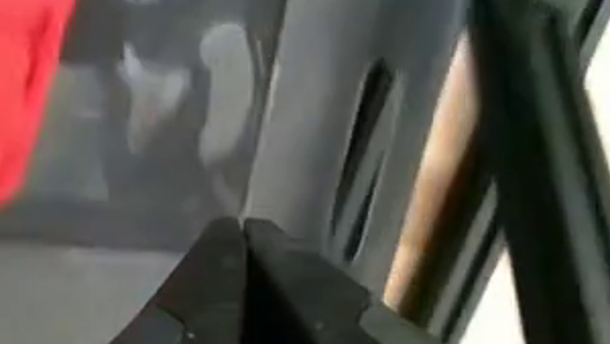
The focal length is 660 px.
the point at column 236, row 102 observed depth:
22.9 centimeters
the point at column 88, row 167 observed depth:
21.7 centimeters
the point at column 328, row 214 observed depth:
25.7 centimeters
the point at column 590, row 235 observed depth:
16.4 centimeters
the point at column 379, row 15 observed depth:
23.8 centimeters
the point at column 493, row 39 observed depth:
19.3 centimeters
